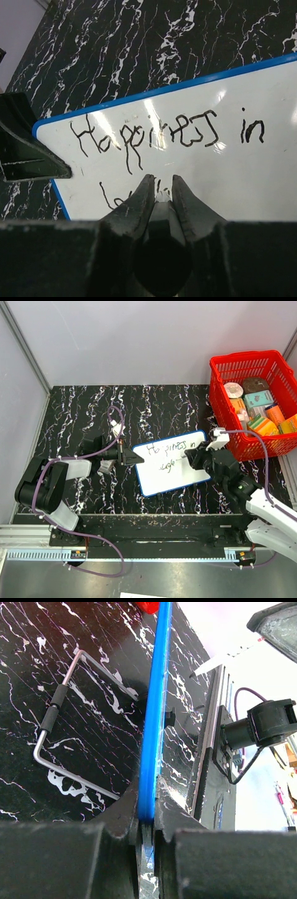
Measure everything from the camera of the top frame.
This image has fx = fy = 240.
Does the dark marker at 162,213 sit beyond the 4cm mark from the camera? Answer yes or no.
Yes.
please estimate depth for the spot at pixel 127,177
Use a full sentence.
The spot at pixel 127,177 lies at roughly 25.9cm from the camera.
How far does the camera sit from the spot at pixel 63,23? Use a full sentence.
Seen from the camera, the spot at pixel 63,23 lies at a depth of 68.5cm.
